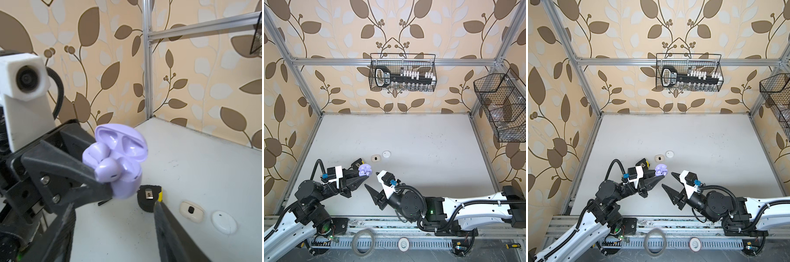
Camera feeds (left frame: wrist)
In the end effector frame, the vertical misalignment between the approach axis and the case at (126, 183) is 0.6 cm up.
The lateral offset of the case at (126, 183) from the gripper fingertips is 1.0 cm to the right.
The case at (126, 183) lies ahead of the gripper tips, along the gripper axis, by 1.6 cm.
